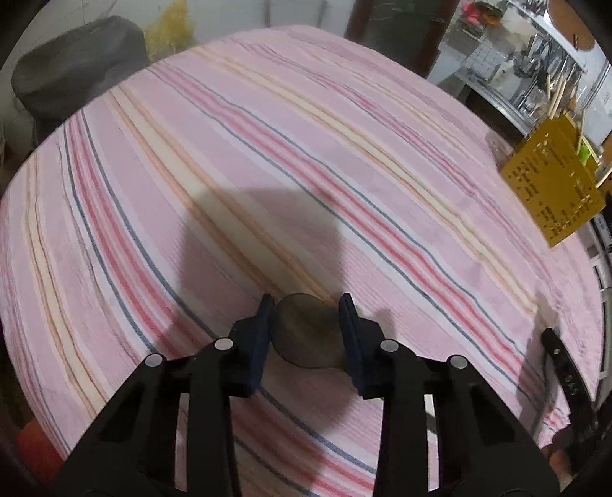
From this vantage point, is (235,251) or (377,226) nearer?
(235,251)

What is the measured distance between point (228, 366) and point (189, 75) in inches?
12.33

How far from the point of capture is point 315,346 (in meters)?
0.110

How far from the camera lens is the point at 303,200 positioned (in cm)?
15.8

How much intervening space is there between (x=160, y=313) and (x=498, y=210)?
1.075ft

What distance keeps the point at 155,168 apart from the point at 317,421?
0.198m

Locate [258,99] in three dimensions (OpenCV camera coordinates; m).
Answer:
(-0.048, -0.145, 0.205)

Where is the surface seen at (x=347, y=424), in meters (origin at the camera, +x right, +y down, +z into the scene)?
(0.022, 0.097, 0.098)

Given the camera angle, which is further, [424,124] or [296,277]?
[424,124]

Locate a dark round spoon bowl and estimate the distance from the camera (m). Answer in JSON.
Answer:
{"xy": [308, 330], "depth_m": 0.113}

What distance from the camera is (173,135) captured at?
0.165m

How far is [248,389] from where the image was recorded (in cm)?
6.4

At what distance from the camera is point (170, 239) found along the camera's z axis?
12.8 cm

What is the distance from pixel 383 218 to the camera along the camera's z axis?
0.537 feet

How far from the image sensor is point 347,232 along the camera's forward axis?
153 millimetres

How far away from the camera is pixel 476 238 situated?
17.6cm

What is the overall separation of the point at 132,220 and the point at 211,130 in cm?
10.0

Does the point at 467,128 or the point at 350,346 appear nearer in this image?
the point at 350,346
